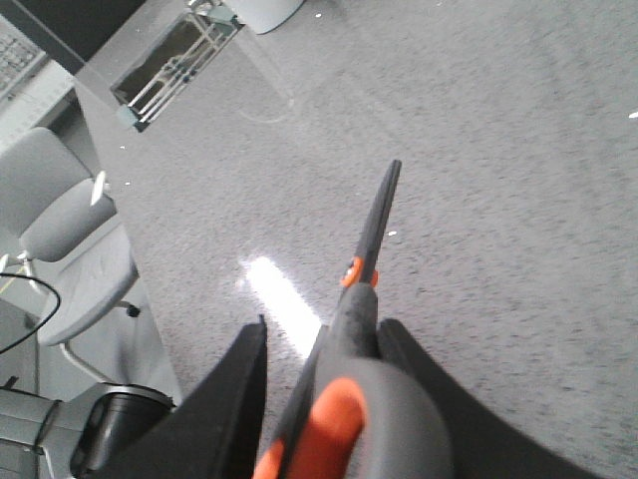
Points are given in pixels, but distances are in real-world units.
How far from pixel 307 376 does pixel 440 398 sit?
0.095ft

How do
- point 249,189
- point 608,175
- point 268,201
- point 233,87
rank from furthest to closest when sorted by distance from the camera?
point 233,87 > point 249,189 > point 268,201 > point 608,175

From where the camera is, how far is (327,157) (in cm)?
56.9

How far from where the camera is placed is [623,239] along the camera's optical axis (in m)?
0.319

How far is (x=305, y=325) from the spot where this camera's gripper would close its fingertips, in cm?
32.0

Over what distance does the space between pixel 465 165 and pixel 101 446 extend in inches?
15.06

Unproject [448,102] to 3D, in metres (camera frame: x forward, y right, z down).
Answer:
(0.501, 0.128, -0.130)

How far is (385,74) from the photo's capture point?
1.976ft

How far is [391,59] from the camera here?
61.6 cm

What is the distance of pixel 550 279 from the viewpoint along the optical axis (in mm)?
330

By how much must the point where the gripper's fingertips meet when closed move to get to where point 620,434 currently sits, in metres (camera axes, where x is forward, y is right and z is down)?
(0.142, 0.156, 0.077)

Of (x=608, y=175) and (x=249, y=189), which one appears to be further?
(x=249, y=189)

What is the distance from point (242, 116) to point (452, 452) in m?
0.760

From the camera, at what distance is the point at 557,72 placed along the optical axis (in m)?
0.439

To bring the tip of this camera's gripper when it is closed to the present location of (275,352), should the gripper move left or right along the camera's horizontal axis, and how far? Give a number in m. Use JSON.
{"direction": "left", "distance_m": 0.043}

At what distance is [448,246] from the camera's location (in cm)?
39.4

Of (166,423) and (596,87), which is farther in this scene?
(596,87)

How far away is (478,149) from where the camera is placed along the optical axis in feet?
1.439

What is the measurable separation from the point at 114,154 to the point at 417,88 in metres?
0.750

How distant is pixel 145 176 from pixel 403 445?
891 mm

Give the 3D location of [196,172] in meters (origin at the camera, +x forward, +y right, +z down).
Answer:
(0.754, -0.194, -0.088)

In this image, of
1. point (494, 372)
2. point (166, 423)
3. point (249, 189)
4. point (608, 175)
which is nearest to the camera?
point (166, 423)

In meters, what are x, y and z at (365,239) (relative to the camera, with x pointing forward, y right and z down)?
(0.146, 0.013, 0.003)

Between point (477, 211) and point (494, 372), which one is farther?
point (477, 211)

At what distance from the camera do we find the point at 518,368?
0.308 meters

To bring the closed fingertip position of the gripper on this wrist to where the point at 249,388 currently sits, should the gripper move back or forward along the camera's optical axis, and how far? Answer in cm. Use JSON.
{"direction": "back", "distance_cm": 3.0}
